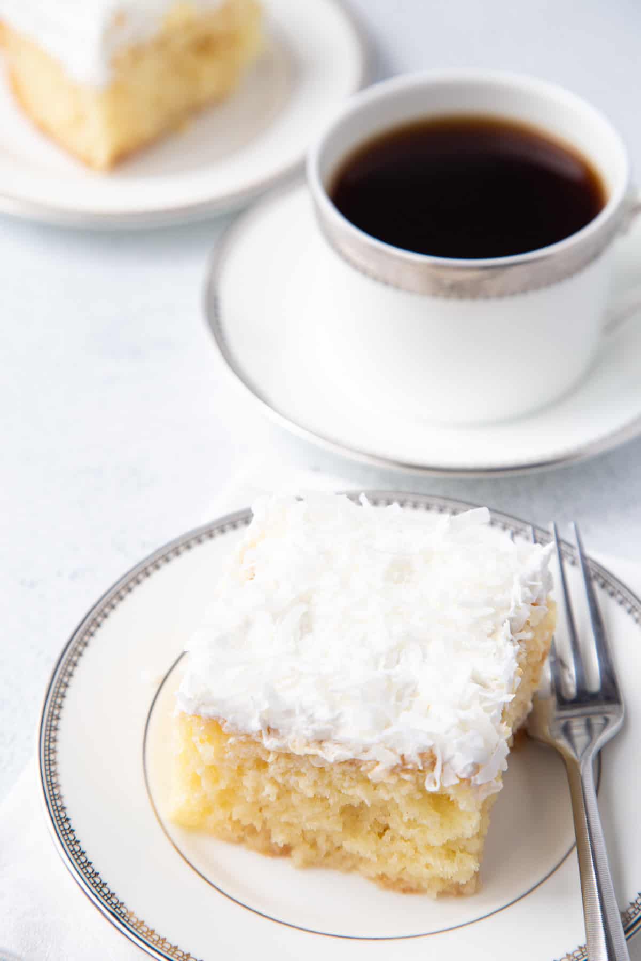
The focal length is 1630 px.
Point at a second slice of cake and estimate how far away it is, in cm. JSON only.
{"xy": [362, 688], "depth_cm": 32.2}
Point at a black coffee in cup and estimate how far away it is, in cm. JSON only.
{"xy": [468, 188], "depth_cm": 44.3}
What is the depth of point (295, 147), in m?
0.530
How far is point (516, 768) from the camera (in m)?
0.355
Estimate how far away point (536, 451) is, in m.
0.424
